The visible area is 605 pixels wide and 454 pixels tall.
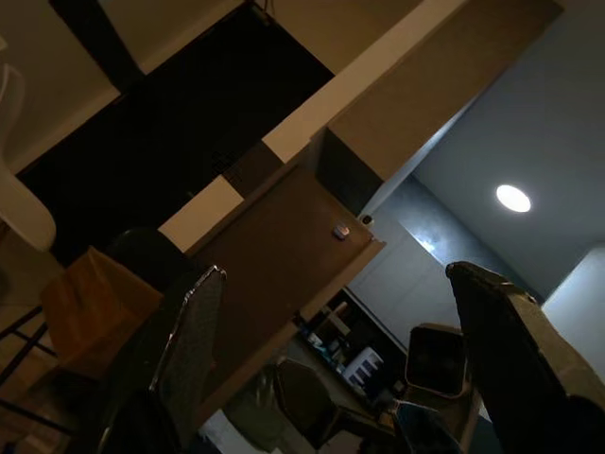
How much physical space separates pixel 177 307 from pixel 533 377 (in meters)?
0.072

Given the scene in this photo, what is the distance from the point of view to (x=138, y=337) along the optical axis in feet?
0.250

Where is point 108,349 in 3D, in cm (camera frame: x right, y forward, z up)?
(-46.1, 87.8, -29.5)

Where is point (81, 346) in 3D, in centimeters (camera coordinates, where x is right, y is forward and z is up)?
(-51.2, 86.1, -28.4)

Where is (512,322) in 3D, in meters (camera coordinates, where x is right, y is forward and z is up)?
(0.043, 0.080, -0.021)

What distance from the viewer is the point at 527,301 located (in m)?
0.082

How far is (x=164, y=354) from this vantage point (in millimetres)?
72

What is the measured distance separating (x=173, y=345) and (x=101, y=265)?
3.584 ft

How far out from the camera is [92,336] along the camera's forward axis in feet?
2.841

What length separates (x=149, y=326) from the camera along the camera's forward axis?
0.078 meters

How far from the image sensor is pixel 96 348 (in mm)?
866

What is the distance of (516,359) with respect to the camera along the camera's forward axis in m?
0.076

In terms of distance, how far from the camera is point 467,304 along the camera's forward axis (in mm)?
101

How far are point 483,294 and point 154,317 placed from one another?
76mm

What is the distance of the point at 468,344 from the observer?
99 mm

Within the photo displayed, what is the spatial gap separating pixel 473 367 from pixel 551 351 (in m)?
0.028
